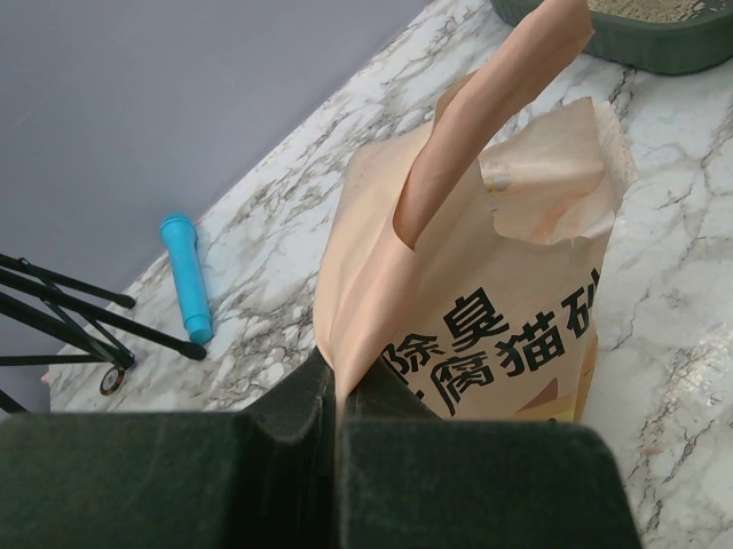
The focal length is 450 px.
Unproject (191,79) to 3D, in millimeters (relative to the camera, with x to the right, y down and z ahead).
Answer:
(-240, -271, 600)

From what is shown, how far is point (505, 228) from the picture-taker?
0.749ft

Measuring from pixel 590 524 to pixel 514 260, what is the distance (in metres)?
0.135

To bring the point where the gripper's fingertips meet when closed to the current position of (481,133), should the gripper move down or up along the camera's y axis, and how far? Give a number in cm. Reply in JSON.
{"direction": "up", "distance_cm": 4.9}

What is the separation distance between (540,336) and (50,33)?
0.617 metres

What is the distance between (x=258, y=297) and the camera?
522mm

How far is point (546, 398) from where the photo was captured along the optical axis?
7.74 inches

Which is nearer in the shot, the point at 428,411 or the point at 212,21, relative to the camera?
the point at 428,411

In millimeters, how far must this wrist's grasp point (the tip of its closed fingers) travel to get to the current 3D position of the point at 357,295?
50

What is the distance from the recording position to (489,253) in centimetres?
15.2

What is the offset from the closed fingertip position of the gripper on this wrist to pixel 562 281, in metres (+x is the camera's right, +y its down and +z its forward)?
(0.079, -0.018, 0.018)

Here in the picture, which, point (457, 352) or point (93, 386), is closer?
point (457, 352)

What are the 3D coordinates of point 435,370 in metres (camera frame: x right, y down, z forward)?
(0.025, 0.033, 0.167)

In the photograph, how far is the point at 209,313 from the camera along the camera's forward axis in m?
0.530

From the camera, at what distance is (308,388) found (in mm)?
92

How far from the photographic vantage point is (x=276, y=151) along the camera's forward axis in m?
0.685

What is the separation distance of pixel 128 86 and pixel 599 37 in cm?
54.9

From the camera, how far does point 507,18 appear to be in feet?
1.872

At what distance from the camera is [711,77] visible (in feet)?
1.279

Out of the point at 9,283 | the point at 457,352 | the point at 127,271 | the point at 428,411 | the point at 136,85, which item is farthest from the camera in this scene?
the point at 127,271

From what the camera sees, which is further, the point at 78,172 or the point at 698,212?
the point at 78,172

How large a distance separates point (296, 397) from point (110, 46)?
0.620m

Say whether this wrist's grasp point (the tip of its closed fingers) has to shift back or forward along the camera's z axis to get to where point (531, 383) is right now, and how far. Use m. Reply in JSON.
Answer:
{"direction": "forward", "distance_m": 0.038}

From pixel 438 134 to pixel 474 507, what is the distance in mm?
79

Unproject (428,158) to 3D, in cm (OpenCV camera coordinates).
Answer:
(1.2, -2.6, 9.4)

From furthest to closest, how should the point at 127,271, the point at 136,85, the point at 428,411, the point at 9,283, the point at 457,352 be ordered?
the point at 127,271 → the point at 136,85 → the point at 9,283 → the point at 457,352 → the point at 428,411

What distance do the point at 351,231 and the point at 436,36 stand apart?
2.096 feet
